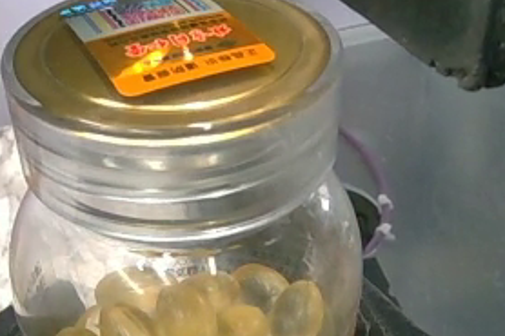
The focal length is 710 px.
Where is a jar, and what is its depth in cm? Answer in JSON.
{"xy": [184, 253], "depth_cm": 8.1}
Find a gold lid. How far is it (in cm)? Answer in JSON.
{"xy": [59, 77], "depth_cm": 7.6}
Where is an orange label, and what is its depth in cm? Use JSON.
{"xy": [155, 40], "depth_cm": 8.1}
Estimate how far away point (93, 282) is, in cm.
8.4
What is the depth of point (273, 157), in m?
0.07
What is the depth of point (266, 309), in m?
0.09
